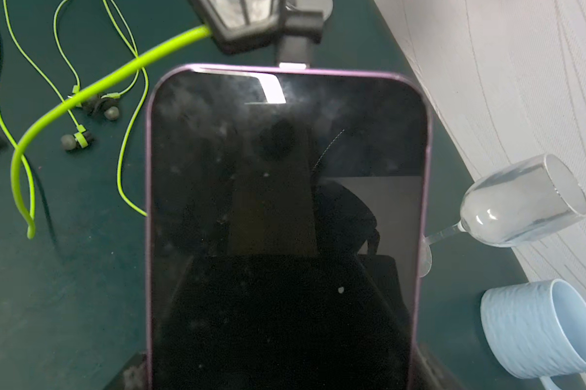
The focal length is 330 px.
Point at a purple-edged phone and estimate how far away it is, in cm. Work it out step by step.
Pixel: (287, 166)
Edges: (147, 273), (416, 274)
Span in the image = √((416 - 147)² + (274 - 273)²) = 269 px
Real span ≈ 6.6 cm
Depth = focal length · real span / span in the image = 330 · 6.6 / 269 = 8.1 cm
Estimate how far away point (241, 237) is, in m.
0.08
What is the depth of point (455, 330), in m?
0.42
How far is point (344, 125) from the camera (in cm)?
7.8
